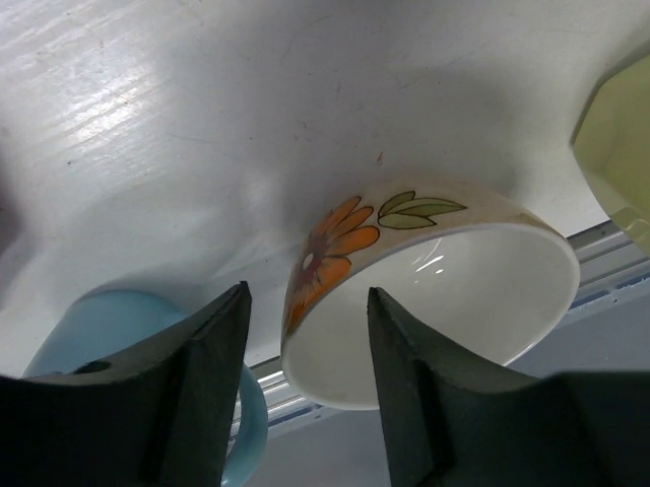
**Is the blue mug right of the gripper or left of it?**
Left

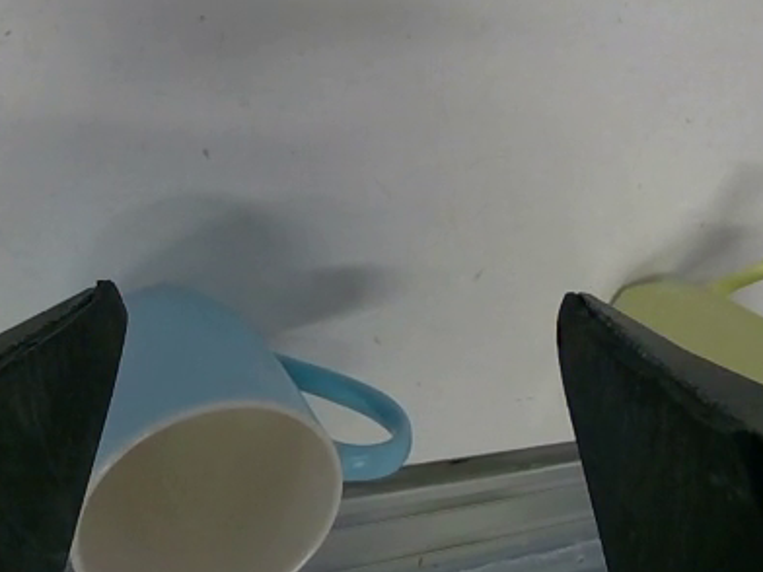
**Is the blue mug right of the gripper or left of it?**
Left

